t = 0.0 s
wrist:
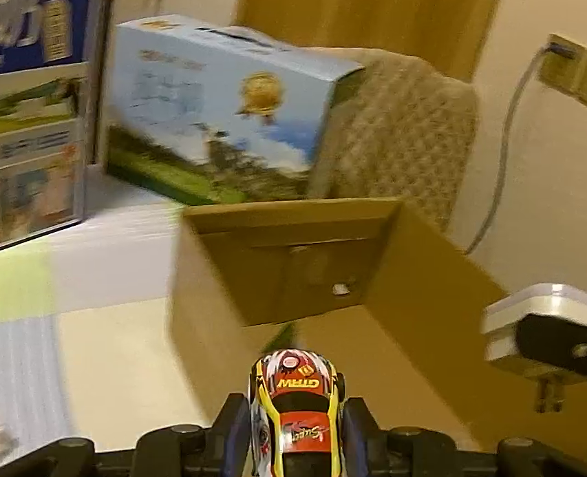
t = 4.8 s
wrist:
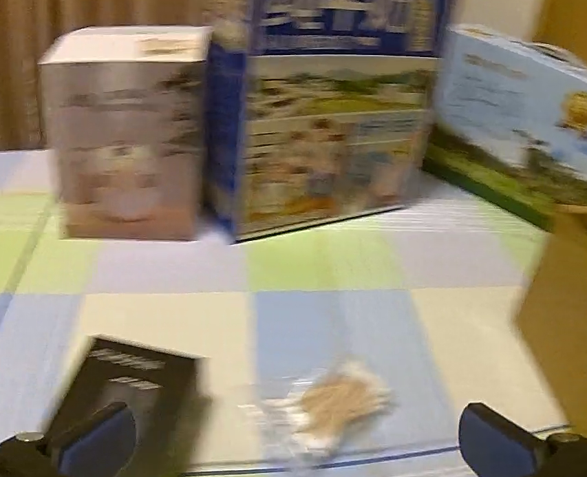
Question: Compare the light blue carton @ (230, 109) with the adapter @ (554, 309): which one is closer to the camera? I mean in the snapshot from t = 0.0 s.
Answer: In the comparison between the light blue carton @ (230, 109) and the adapter @ (554, 309), the closer to the camera is the adapter.

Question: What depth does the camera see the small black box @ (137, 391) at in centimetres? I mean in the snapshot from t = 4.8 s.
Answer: The depth of the small black box @ (137, 391) is 28.9 centimeters.

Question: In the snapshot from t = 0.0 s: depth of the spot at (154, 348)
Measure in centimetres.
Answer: The distance from the camera to the spot at (154, 348) comes out to 41.9 centimeters.

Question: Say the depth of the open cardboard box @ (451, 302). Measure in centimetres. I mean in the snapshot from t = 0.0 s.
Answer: As far as I can tell, the open cardboard box @ (451, 302) is 42.4 centimeters from the camera.

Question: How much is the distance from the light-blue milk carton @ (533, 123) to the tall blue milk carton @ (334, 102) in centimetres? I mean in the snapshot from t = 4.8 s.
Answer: The vector from the light-blue milk carton @ (533, 123) to the tall blue milk carton @ (334, 102) has a length of 26.8 centimeters.

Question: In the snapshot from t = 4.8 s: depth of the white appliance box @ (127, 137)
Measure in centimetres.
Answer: The image puts the white appliance box @ (127, 137) at a depth of 42.2 centimeters.

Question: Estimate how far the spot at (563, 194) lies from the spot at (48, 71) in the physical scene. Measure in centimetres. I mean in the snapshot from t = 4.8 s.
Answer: The actual distance between the spot at (48, 71) and the spot at (563, 194) is close to 56.5 centimeters.

